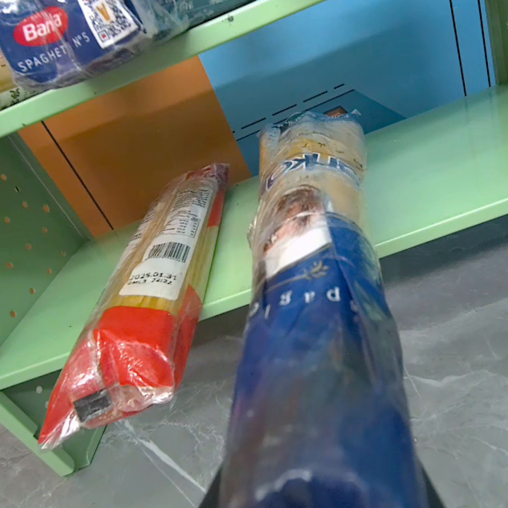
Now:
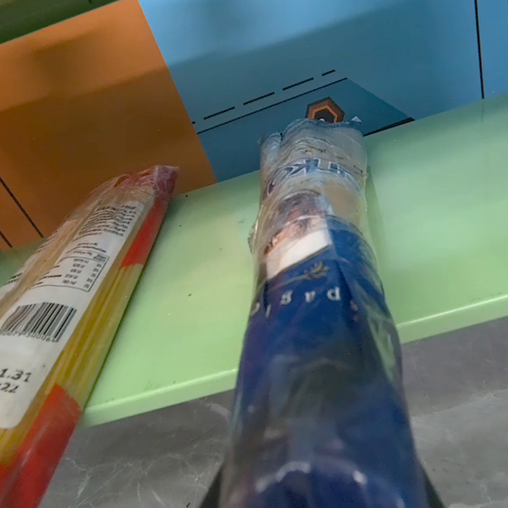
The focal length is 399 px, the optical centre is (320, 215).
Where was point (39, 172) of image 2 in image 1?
[114, 178]
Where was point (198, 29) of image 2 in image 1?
[237, 59]
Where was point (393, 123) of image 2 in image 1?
[390, 122]
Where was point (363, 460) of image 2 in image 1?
on the gripper
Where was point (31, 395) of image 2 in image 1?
[179, 286]
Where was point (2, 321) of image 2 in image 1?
[147, 253]
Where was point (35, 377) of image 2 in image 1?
[178, 278]
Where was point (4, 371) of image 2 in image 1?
[161, 274]
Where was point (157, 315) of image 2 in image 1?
[236, 255]
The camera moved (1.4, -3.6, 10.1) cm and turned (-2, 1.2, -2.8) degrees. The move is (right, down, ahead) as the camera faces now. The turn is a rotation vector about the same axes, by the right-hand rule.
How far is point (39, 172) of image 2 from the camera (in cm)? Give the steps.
In image 1: (114, 178)
Lens distortion: small
Corrected for the turn = (114, 178) rotated by (2, -1.2, 2.8) degrees = (105, 153)
Shift in x = 105 - 39 = 66 px
Pixels from centre = 105 - 320 = -215 px
Depth = (focal length · move right - pixels from centre · move ahead) / shift = (399 · 1.4 - (-215) · 10.1) / 66 = (558.6 - (-2171.5)) / 66 = 2730.1 / 66 = 41.4 cm
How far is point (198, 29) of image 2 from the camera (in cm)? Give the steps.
In image 1: (237, 59)
Lens distortion: small, but non-square pixels can throw off triangulation
Depth ≈ 38.5 cm
